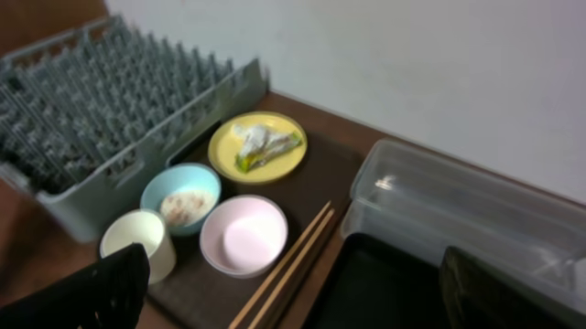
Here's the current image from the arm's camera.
Q: quick one: does the black tray near (x=381, y=292) have to move left or right to line up with the gripper?
A: left
Q: The small white bowl near (x=243, y=238) is the destination. Which way should the black tray near (x=381, y=292) be pushed: left or right?
A: left
Q: Toward the black tray near (x=381, y=292) in the image: is the small white bowl near (x=243, y=238) moved up or down?
A: down
